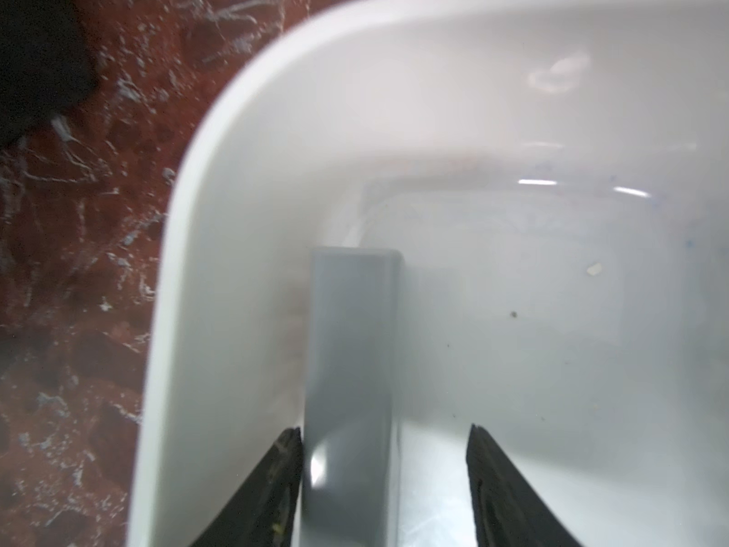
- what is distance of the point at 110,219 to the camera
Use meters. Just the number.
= 0.160
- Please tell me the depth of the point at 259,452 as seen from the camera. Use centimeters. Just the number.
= 9.3
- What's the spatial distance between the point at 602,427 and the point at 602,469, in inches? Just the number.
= 0.5
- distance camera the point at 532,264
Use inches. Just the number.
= 4.3
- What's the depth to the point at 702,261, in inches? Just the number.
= 3.8
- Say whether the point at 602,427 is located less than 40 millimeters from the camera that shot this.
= no
